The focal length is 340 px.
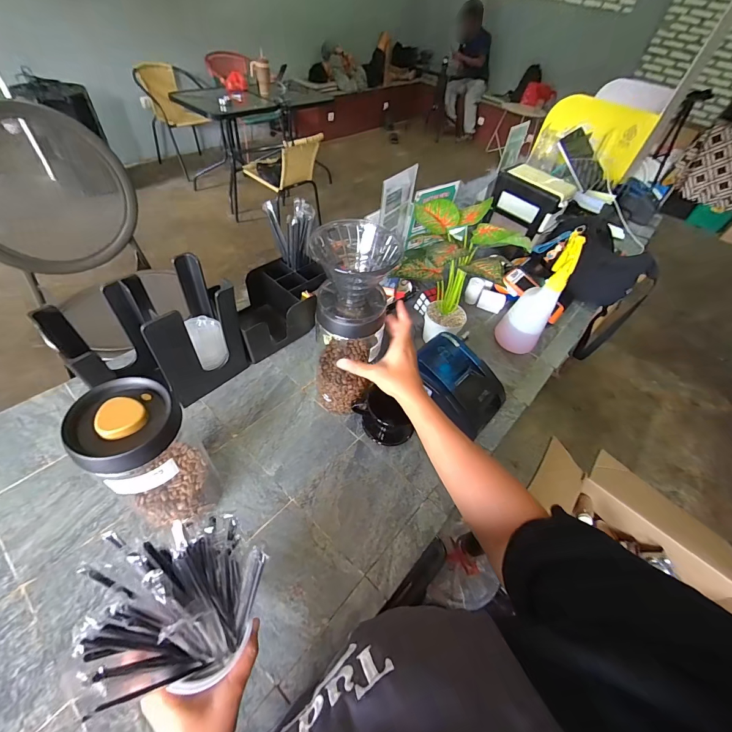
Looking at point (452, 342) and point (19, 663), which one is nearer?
point (19, 663)

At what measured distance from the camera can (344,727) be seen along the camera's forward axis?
0.217 meters

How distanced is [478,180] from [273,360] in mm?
1111

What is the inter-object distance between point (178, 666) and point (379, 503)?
310 millimetres

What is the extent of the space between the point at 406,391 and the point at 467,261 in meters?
0.326

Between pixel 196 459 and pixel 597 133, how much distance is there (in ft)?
5.683

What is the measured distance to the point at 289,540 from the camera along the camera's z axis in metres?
0.491

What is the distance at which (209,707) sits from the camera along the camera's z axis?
0.958 feet

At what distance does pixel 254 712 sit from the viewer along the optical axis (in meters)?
0.379

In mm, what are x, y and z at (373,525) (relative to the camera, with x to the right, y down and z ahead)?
(12, 241, 519)

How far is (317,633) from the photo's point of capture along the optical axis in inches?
17.01

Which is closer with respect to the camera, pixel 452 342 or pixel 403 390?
pixel 403 390

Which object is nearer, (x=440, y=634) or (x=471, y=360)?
(x=440, y=634)

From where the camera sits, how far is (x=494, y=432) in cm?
65.2

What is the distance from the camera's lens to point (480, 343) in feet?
2.653

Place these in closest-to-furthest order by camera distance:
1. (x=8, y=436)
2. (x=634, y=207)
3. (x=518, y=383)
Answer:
(x=8, y=436), (x=518, y=383), (x=634, y=207)

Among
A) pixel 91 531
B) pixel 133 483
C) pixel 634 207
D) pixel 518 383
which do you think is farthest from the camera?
pixel 634 207

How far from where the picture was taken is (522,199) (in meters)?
0.905

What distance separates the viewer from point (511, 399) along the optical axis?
2.281ft

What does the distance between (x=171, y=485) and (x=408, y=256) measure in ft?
1.803

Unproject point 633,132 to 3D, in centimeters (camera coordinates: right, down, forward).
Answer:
(96.4, -84.1, 123.7)

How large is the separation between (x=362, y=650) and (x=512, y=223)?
1017 millimetres

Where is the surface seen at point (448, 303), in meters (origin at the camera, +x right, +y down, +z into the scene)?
(0.171, -0.130, 0.713)
